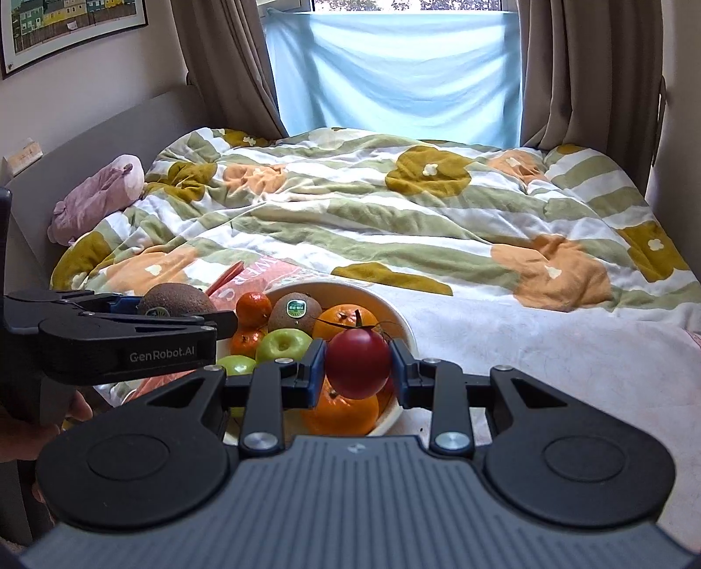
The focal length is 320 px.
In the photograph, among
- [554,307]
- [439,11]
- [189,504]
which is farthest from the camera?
[439,11]

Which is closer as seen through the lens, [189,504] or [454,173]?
[189,504]

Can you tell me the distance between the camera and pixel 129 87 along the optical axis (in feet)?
3.39

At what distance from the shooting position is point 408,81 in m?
1.27

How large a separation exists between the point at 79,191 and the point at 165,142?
0.50 meters

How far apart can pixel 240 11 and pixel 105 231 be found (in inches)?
43.79

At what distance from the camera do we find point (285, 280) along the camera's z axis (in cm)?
41.6

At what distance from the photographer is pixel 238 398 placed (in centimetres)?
8.8

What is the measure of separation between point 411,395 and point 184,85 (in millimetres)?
1753

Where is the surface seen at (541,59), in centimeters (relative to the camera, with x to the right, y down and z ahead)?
(66.1, -74.2, 83.3)

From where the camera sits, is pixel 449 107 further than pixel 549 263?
Yes

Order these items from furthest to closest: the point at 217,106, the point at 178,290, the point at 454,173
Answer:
the point at 217,106 → the point at 454,173 → the point at 178,290

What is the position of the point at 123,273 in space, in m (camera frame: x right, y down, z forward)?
(-0.597, 0.010, 0.694)

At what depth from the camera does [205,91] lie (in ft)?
4.46

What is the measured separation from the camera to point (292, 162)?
112.8cm

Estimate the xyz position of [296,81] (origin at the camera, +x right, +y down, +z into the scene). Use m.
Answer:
(-0.282, -0.933, 1.410)

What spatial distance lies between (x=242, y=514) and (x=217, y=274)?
2.571ft

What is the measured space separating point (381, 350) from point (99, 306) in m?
0.20

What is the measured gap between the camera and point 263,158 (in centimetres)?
118.8

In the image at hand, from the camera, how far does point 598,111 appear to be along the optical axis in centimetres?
82.7

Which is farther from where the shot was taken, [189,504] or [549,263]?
[549,263]

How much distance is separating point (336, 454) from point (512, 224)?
780 mm

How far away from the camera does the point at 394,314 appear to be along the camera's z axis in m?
0.30
